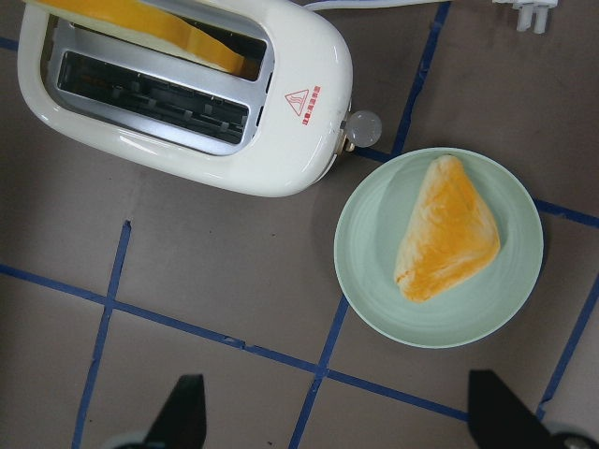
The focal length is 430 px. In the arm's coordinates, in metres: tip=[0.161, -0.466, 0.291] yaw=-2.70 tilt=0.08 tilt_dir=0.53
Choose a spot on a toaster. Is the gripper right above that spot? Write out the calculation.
Toaster: at (260, 133)
Spot straight below the gripper: (337, 257)
Error right in the image ~ -0.048 m
Error up in the image ~ 0.105 m
Image right, in the arm's axes = (cos(yaw), sin(yaw)) = (cos(-2.70), sin(-2.70)) = (-0.904, -0.427)
Image up, in the arm's axes = (-sin(yaw), cos(yaw)) = (0.427, -0.904)
Move = error right * image right + error up * image up = -0.048 * (-0.904, -0.427) + 0.105 * (0.427, -0.904) = (0.088, -0.074) m
Target = tip + move = (0.161, -0.466) + (0.088, -0.074) = (0.249, -0.540) m
Length of the move = sqrt(0.088**2 + (-0.074)**2) = 0.115 m
Lined up (within 0.02 m)? 0.115 >= 0.02, so no
